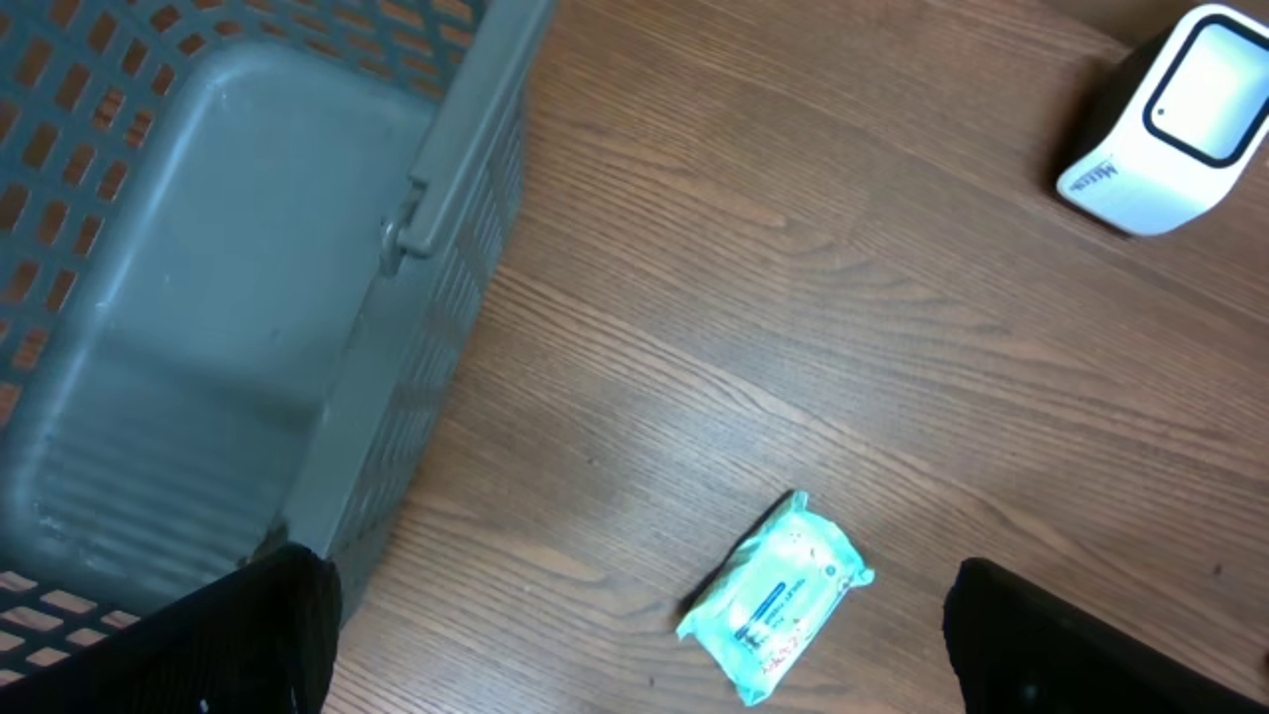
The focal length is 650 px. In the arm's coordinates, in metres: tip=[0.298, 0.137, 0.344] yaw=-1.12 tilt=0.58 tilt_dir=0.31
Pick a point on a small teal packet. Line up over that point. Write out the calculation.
Small teal packet: at (760, 613)
Spot straight below the gripper: (589, 468)
Gap right in the image ≈ 0.112 m
Gap up in the image ≈ -0.092 m
Image right, in the arm's axes = (cos(yaw), sin(yaw)) = (cos(-1.12), sin(-1.12)) = (0.436, -0.900)
Image up, in the arm's axes = (-sin(yaw), cos(yaw)) = (0.900, 0.436)
Move = gap right × image right + gap up × image up = 0.112 × (0.436, -0.900) + (-0.092) × (0.900, 0.436) = (-0.034, -0.141) m
Target = tip + move = (0.298, 0.137) + (-0.034, -0.141) = (0.264, -0.004) m
Distance to move = √((-0.034)² + (-0.141)²) = 0.145 m
Lined up before the move (within 0.02 m)? 0.145 ≥ 0.02, so no
